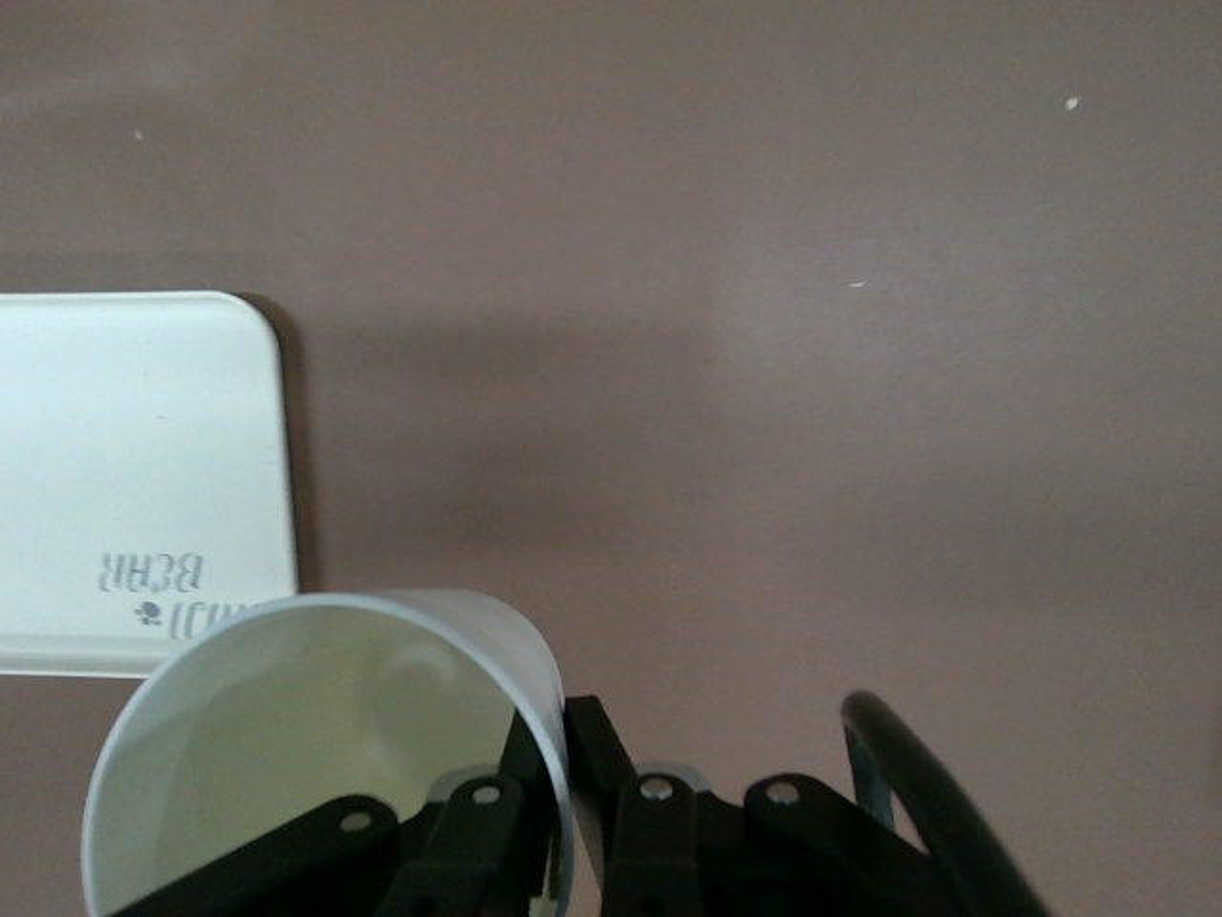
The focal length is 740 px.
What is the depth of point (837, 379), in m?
0.38
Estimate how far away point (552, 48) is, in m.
0.36
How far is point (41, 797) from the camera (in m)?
0.46
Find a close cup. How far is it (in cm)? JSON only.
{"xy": [316, 698], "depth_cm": 18.7}
